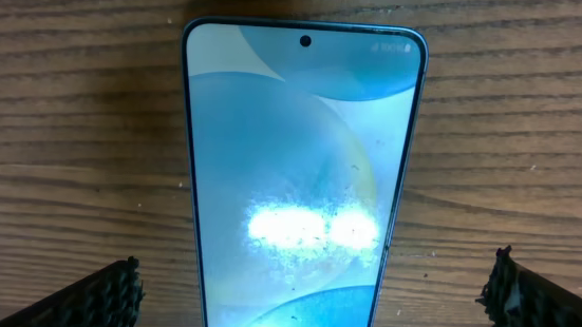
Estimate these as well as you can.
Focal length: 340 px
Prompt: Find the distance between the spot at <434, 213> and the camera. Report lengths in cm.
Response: 13.8 cm, roughly.

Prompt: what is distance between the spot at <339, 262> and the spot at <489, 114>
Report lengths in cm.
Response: approx 7.9 cm

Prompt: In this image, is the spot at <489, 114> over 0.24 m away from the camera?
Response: nope

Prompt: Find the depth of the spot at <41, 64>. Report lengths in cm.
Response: Estimated at 11.4 cm.

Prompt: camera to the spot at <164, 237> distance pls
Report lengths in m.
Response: Its depth is about 0.143 m.

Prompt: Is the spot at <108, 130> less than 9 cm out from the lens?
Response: nope

